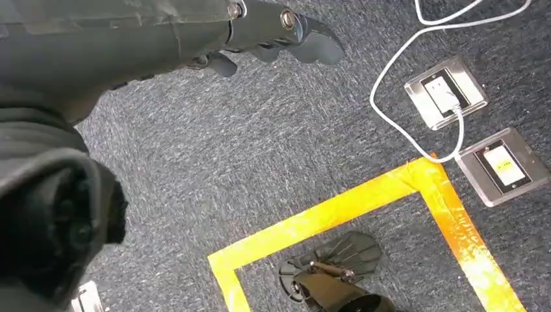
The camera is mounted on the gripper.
**Question:** Calculate the distance from the surface at (272, 268) to the surface at (421, 175).
A. 361 mm
B. 703 mm
**Answer:** A

**Question:** Calculate the distance from the surface at (383, 149) to the surface at (450, 65).
A. 55 mm
B. 188 mm
C. 348 mm
D. 102 mm
**Answer:** B

**Question:** Calculate the distance from the surface at (441, 188) to the surface at (342, 98).
A. 121 mm
B. 251 mm
**Answer:** B

**Question:** Camera-to-surface at (342, 98) range?
A. 1092 mm
B. 2095 mm
C. 297 mm
D. 570 mm
**Answer:** D

